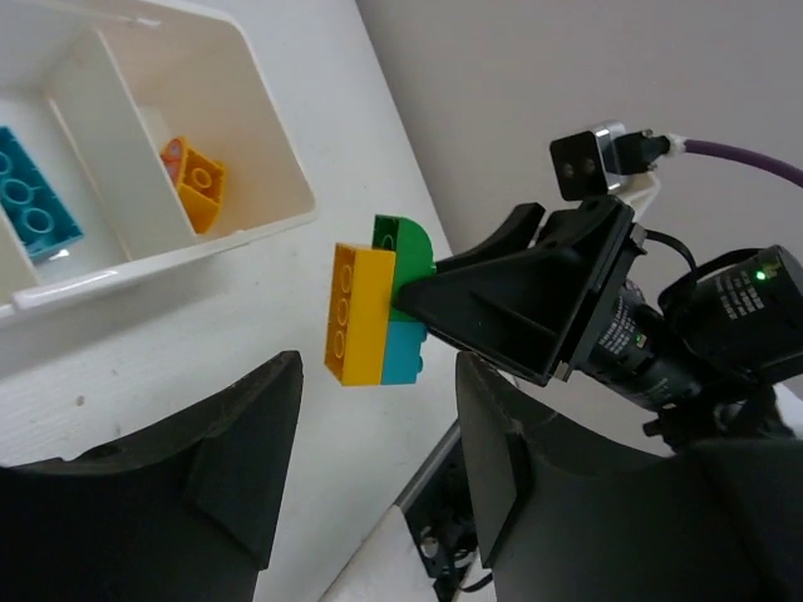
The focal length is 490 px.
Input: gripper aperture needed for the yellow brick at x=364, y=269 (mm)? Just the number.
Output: 30
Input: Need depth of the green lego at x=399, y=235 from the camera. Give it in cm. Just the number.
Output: 22.4
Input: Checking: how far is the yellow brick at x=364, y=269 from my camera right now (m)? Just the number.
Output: 0.219
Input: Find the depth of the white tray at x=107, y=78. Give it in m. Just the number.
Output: 0.263
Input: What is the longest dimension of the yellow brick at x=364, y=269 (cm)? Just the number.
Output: 6.4
